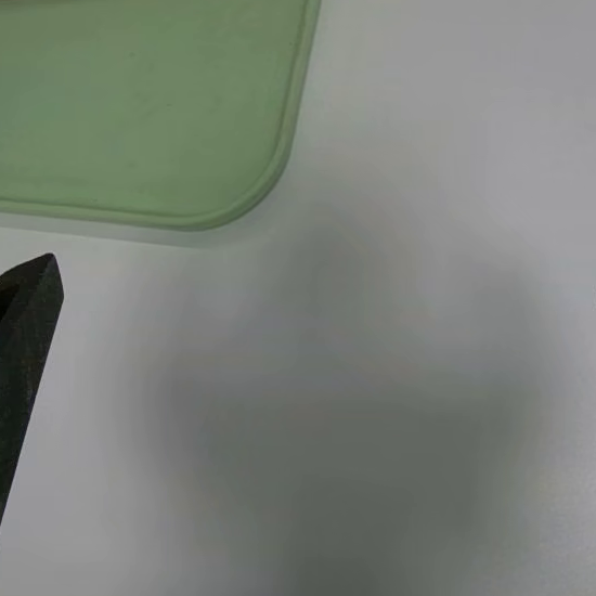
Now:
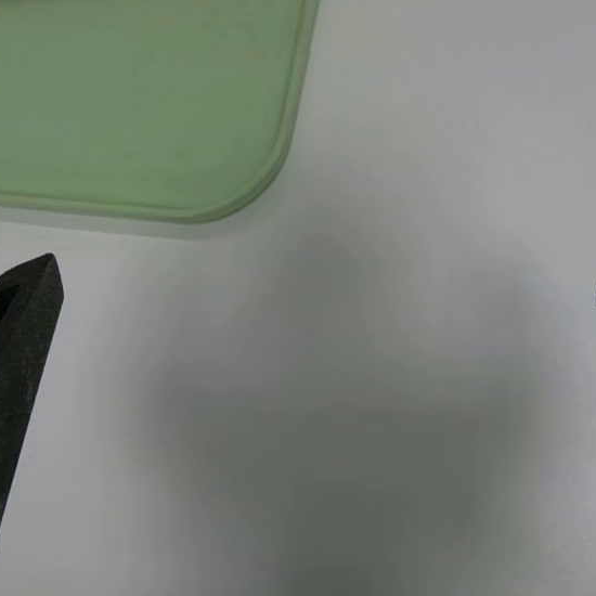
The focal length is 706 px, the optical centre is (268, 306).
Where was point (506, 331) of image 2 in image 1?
[506, 335]
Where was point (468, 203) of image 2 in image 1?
[468, 207]
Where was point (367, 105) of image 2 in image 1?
[368, 110]
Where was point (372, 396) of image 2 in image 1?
[373, 399]
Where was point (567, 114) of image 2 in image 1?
[566, 119]
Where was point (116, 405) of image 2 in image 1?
[118, 409]
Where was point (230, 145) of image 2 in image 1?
[231, 150]
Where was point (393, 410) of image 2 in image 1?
[394, 413]
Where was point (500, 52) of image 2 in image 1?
[499, 57]
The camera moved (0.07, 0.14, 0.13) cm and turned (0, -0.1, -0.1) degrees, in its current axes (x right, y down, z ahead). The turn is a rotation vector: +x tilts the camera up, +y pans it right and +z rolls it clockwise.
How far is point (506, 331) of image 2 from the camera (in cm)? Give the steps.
Match in image 1: (506, 335)
Lens distortion: small
Corrected for the turn = (506, 335) rotated by (0, 0.1, 0.1) degrees = (507, 335)
Parallax in y = 335 - 331 = 4 px, too small to triangulate
Depth by eye ≈ 21.0 cm
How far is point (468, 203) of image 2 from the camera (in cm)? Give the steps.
Match in image 1: (468, 207)
Lens distortion: small
Corrected for the turn = (468, 207) rotated by (0, 0.1, 0.1) degrees = (470, 207)
Parallax in y = 207 - 203 = 4 px, too small to triangulate
Depth by eye ≈ 22.3 cm
